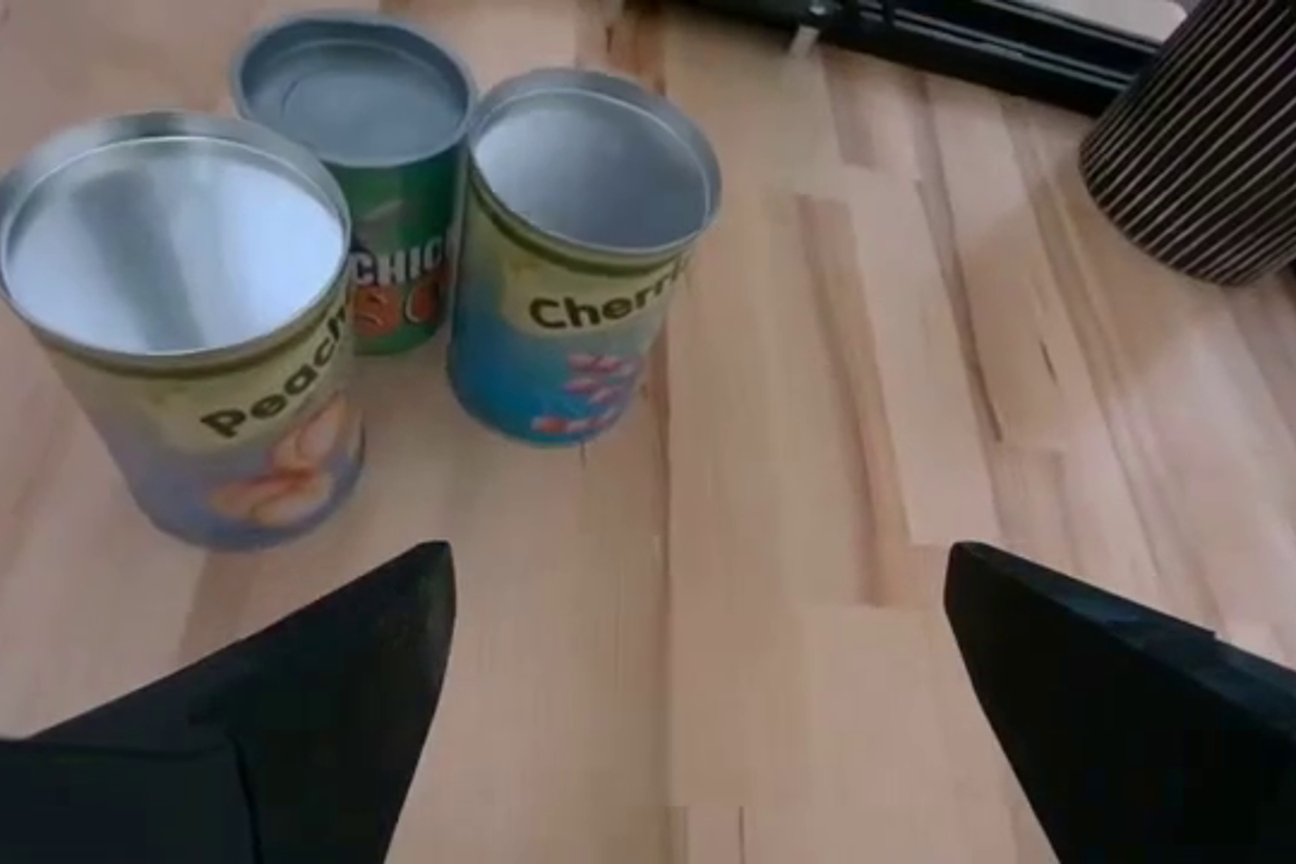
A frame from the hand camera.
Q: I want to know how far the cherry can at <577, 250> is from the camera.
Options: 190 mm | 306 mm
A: 190 mm
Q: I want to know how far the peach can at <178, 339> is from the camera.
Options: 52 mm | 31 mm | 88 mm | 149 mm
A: 149 mm
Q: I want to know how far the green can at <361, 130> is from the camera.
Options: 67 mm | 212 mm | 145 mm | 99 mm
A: 212 mm
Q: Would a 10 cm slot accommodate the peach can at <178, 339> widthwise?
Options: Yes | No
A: Yes
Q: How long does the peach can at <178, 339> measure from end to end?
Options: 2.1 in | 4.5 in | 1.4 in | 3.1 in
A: 4.5 in
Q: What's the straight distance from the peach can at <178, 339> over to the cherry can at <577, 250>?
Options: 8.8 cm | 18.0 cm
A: 8.8 cm
